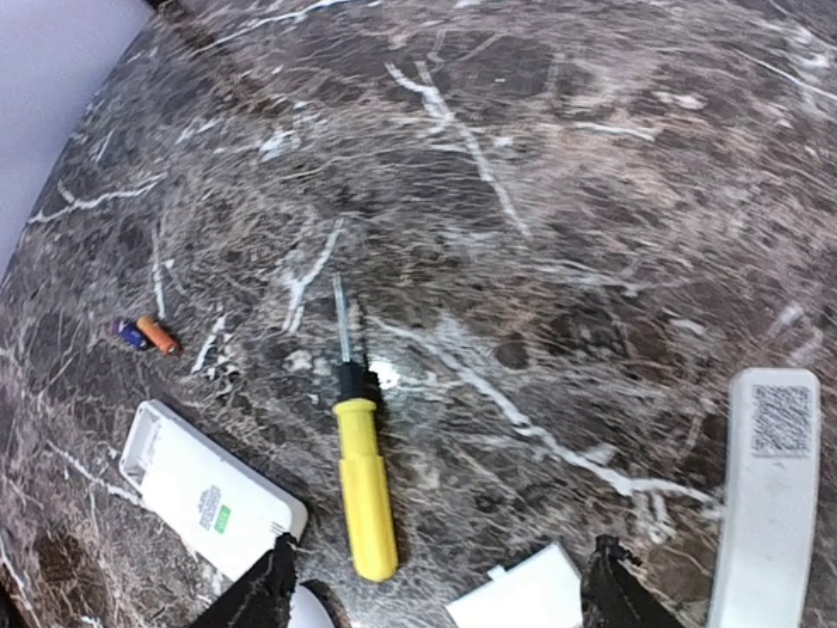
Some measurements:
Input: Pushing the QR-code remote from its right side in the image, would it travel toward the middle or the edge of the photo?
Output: the middle
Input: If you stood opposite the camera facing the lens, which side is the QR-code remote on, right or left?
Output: left
